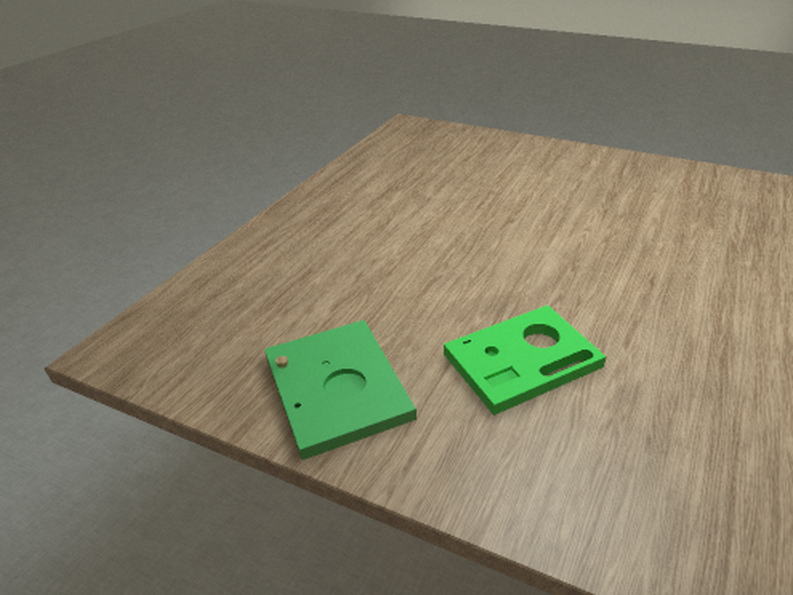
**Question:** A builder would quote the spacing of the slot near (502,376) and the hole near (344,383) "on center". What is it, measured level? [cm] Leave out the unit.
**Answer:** 19.2

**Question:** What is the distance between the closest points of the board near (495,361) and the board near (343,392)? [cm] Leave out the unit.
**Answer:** 7.6

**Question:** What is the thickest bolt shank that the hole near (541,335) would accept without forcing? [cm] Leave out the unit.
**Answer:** 4.9

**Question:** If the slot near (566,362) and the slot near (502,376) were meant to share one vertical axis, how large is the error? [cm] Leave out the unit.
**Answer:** 8.6

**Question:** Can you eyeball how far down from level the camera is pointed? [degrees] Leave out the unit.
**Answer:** 37

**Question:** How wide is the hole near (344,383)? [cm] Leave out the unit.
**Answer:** 5.2

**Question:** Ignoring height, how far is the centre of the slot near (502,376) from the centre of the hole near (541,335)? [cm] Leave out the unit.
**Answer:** 9.6

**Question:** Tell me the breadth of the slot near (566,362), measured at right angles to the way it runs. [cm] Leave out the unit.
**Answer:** 1.8

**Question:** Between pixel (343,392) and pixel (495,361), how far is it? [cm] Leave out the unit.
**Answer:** 19.2

